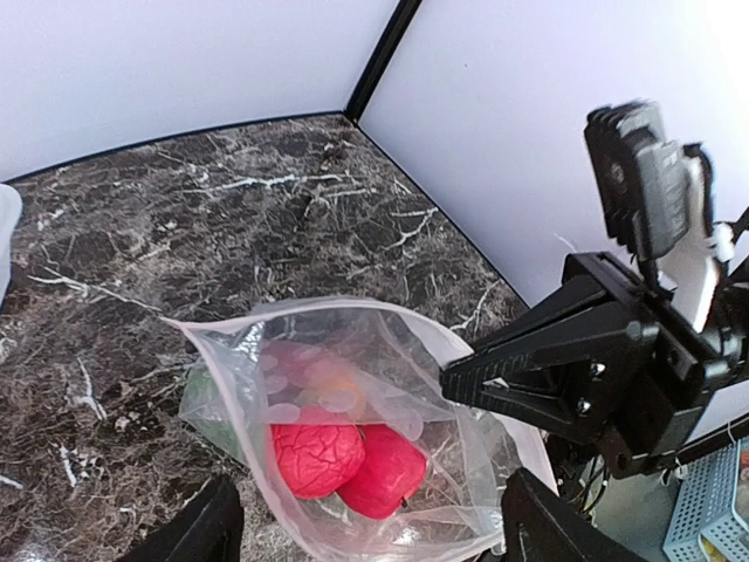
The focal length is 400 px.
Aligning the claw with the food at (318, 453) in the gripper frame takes 3.2 centimeters left and 10.7 centimeters down.
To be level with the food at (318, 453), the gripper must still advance 11.0 centimeters.
